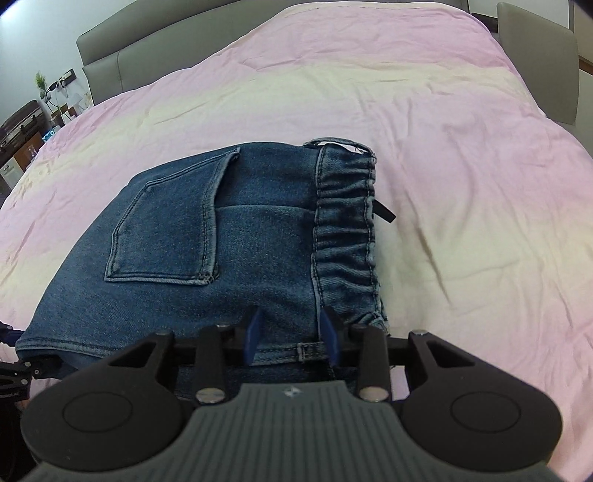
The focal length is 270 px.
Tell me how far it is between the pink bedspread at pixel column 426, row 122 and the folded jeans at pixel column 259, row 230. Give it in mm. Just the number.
299

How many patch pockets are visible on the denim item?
One pocket

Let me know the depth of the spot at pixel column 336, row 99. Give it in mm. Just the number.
410

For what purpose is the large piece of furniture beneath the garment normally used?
Sleeping or resting

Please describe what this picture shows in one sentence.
A folded blue denim garment lies on a bed with a pink and pale yellow cover, with a black gripper in the foreground.

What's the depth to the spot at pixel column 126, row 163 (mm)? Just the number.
448

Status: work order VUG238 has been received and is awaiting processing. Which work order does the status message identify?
VUG238

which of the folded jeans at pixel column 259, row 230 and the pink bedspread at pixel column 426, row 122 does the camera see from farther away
pink bedspread

